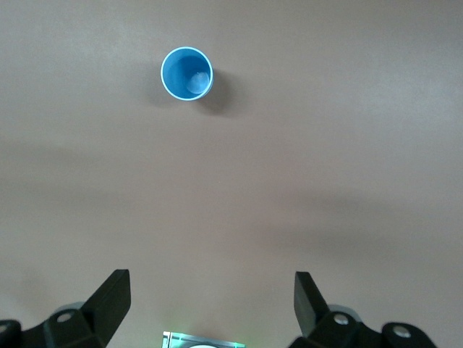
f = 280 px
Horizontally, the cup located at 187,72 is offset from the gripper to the left.
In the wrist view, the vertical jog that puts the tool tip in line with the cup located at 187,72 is 8 inches up.
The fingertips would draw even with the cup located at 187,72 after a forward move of 15 inches.
